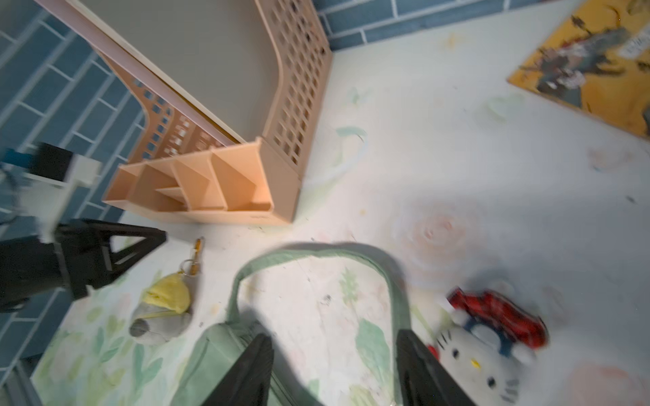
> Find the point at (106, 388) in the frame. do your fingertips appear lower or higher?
higher
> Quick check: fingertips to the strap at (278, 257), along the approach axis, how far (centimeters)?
18.0
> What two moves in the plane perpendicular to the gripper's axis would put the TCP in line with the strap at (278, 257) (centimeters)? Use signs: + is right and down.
-6.7, 9.8
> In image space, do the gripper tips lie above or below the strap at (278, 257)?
below
